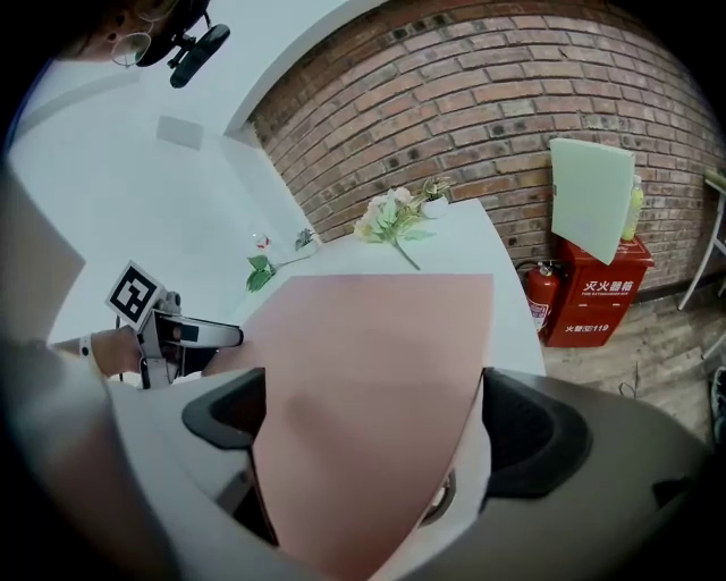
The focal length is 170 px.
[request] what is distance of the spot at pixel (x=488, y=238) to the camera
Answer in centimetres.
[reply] 23.5 centimetres or so.
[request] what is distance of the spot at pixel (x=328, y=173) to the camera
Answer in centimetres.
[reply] 63.7 centimetres or so.
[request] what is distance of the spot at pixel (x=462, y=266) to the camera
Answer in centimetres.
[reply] 22.0 centimetres or so.
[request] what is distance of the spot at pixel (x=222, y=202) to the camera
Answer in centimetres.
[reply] 59.1 centimetres or so.
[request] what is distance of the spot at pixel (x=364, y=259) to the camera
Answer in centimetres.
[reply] 36.9 centimetres or so.
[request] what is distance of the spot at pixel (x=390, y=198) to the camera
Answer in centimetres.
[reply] 38.6 centimetres or so.
